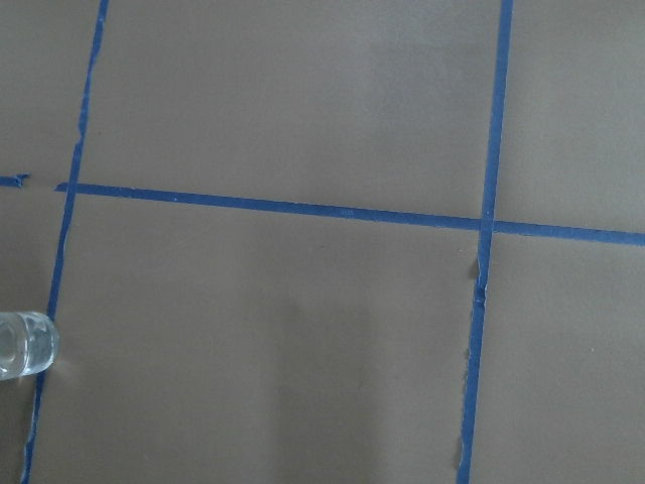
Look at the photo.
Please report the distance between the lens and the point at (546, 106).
I'd say 406 mm.
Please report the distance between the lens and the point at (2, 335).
I'd say 397 mm.
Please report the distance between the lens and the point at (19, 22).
I'd say 499 mm.
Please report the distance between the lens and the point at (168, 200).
I'd say 452 mm.
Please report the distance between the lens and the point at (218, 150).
I'd say 449 mm.
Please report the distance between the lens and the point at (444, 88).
I'd say 421 mm.
